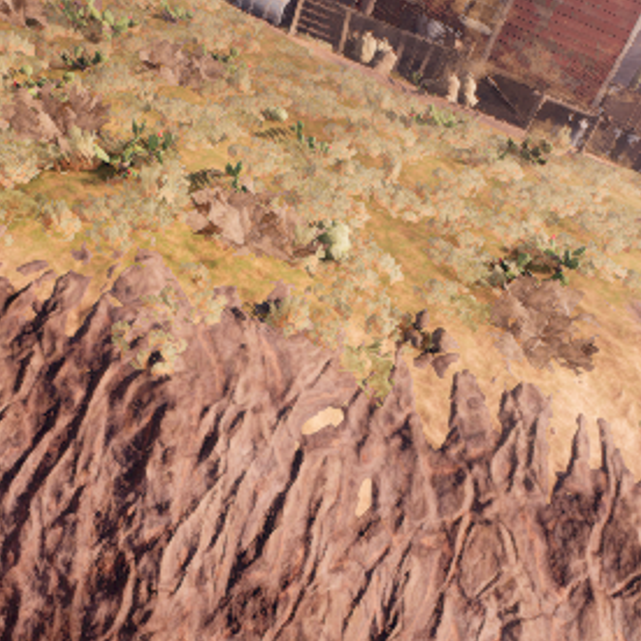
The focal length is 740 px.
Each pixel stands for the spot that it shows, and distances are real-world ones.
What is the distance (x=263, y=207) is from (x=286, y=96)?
5.00 meters

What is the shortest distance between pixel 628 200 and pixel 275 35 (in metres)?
7.41

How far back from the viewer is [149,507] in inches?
252

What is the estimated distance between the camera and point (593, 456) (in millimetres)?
7817

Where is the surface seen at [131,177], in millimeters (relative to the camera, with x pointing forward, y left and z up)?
(9113, 2329, 1689)

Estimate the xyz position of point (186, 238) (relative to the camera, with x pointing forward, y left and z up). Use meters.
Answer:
(8.32, 1.51, 0.88)

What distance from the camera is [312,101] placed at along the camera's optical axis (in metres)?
13.1

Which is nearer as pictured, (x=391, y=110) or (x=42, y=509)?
(x=42, y=509)

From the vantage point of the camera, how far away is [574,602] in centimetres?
691

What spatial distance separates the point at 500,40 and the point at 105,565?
62.1 feet

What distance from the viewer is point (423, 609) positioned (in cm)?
660

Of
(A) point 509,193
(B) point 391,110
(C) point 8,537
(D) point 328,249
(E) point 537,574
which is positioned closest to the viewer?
(C) point 8,537

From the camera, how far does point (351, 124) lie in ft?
41.7

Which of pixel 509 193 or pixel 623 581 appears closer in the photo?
pixel 623 581

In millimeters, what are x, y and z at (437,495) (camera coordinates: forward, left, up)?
(7066, -1094, -1697)

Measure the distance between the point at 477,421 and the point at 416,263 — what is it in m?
2.57

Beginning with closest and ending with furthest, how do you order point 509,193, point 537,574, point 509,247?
point 537,574, point 509,247, point 509,193

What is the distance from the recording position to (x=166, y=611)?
620 centimetres

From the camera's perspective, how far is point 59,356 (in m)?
6.81

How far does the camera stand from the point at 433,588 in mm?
6672

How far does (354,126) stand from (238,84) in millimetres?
2027

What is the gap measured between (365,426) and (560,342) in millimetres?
2743

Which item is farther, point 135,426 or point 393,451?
point 393,451
